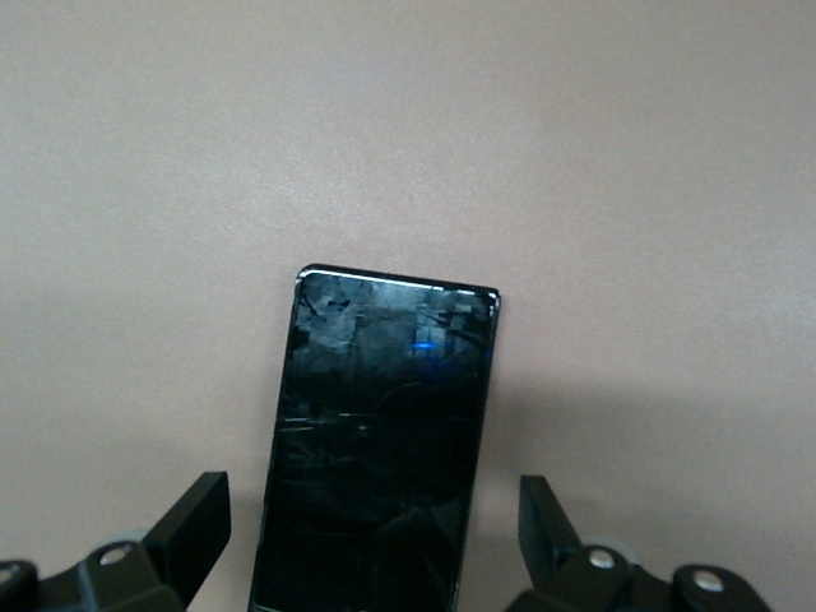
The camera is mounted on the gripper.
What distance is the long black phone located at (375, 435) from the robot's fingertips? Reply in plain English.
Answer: approx 1.7 cm
